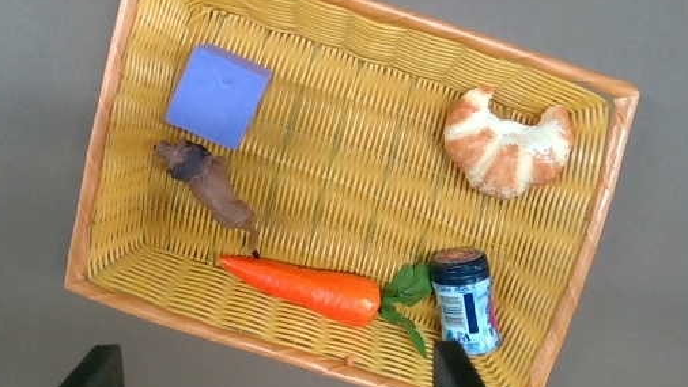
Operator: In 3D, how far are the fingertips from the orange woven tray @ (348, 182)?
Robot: My estimate: 0.305 meters.
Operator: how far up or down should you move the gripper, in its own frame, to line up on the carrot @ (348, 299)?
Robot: You'd move 0.089 meters down.
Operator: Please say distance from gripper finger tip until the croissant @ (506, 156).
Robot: The croissant @ (506, 156) is 0.296 meters away.
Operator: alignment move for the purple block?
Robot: You'd go 0.058 meters left and 0.080 meters up.
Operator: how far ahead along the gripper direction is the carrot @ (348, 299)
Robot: 0.265 meters from the fingertips.
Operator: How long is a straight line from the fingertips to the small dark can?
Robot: My estimate: 0.293 meters.
